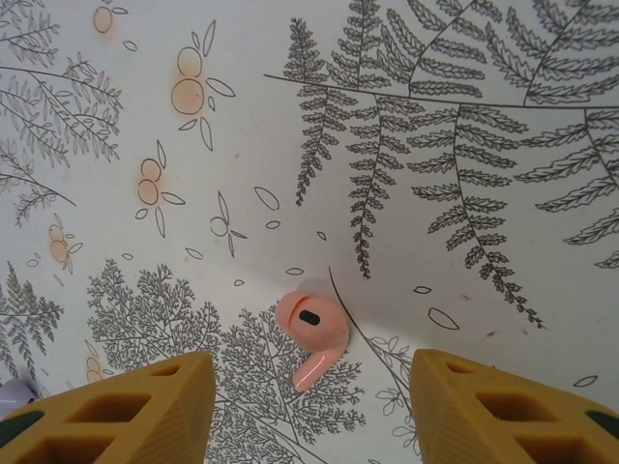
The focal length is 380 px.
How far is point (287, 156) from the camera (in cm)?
10.9
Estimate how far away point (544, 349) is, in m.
0.09
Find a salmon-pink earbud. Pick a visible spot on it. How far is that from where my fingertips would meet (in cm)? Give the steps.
Where the fingertips would meet: pixel (312, 370), depth ≈ 9.4 cm
Salmon-pink earbud: pixel (311, 333), depth ≈ 10.1 cm
Forward = object depth - fingertip depth = 10.1 - 9.4 = 0.7 cm
Right of the fingertips ≈ 0.0 cm
Down from the fingertips ≈ -0.7 cm
Total distance = sqrt(forward^2 + right^2 + down^2) = sqrt(0.7^2 + 0.0^2 + (-0.7)^2) = 1.0 cm
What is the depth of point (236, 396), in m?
0.14
